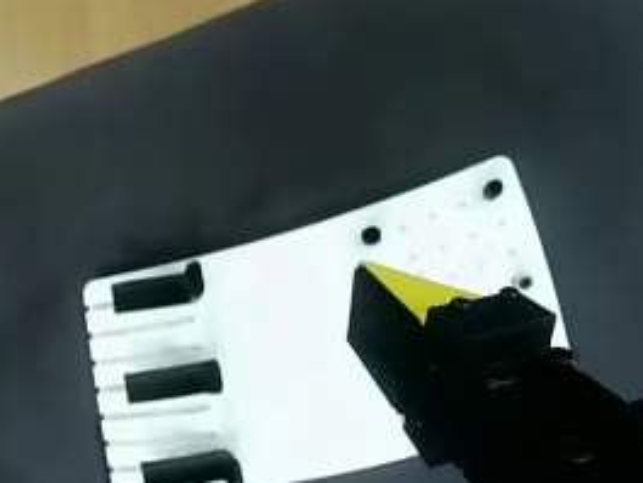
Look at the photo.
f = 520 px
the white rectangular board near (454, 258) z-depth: 0.309 m
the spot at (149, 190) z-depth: 0.353 m
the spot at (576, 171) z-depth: 0.310 m
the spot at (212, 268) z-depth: 0.329 m
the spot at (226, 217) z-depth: 0.341 m
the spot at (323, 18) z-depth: 0.353 m
